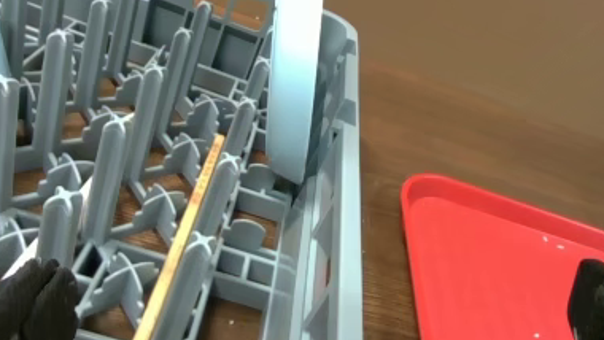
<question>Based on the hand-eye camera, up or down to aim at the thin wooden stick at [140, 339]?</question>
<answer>In the picture, down.</answer>
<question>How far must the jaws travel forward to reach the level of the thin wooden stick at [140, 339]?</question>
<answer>Approximately 3.2in.</answer>
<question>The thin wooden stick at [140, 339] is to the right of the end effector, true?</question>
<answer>no</answer>
